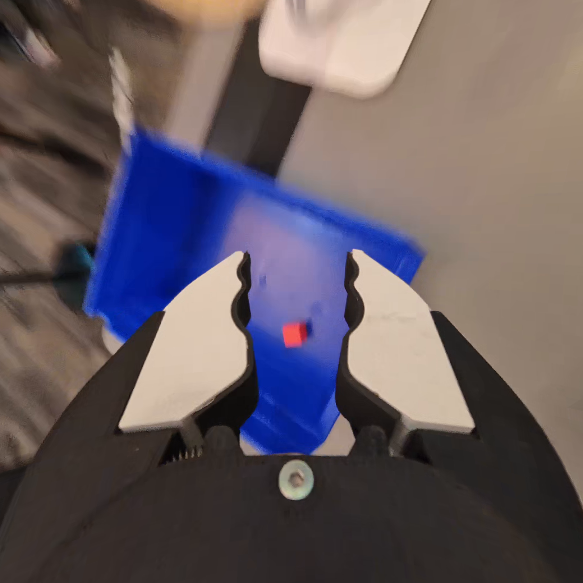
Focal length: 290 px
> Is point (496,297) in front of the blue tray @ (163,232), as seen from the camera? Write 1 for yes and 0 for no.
1
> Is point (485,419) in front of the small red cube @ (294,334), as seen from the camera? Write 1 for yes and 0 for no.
1
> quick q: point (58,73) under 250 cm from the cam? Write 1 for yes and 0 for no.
1
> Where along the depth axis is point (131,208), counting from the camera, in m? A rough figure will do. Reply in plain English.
The camera is separated from point (131,208) by 0.31 m.
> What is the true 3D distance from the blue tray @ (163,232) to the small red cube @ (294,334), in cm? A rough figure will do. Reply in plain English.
Measured in 3D, the distance from the blue tray @ (163,232) to the small red cube @ (294,334) is 20 cm.
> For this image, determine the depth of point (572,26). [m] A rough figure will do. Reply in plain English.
From where the picture was taken, point (572,26) is about 0.21 m away.
